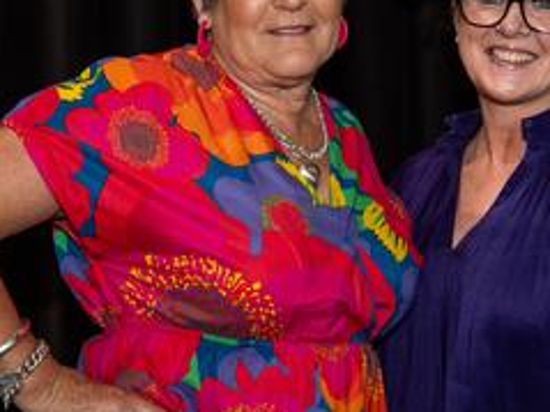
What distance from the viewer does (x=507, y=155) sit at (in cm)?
188

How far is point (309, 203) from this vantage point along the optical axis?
5.61 feet

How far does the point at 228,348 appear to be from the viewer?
1719 mm

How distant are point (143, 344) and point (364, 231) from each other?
0.34 metres

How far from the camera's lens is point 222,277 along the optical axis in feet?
5.43

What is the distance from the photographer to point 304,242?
1.68 metres

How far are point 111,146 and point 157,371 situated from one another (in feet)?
1.05

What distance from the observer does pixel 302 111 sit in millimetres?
1891

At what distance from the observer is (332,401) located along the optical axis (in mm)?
1724

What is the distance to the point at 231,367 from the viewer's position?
5.60 ft

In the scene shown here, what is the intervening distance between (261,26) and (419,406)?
1.95 ft

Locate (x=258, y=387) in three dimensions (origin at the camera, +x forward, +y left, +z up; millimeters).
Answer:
(1699, 21, -246)

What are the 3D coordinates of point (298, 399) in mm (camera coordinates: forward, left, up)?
(1705, -32, -264)

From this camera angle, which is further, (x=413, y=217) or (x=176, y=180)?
(x=413, y=217)

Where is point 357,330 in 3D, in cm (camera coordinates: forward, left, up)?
(175, -12, -18)

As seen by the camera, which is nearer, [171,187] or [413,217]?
[171,187]

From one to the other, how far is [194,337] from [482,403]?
1.34 ft

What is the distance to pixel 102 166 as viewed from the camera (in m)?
1.64

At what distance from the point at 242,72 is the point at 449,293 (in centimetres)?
44

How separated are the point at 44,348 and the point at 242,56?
0.49 meters
